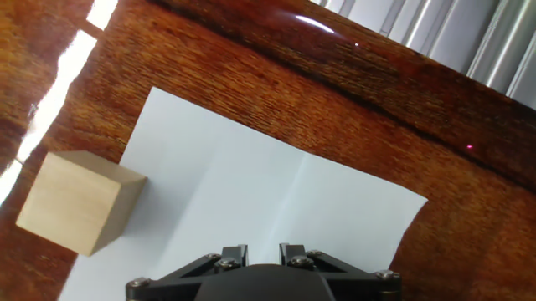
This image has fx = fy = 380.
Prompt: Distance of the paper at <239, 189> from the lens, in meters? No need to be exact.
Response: approximately 0.34 meters

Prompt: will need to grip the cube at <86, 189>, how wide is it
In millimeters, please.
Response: approximately 77 millimeters

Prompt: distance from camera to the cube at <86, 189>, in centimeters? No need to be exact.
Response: approximately 28 centimeters

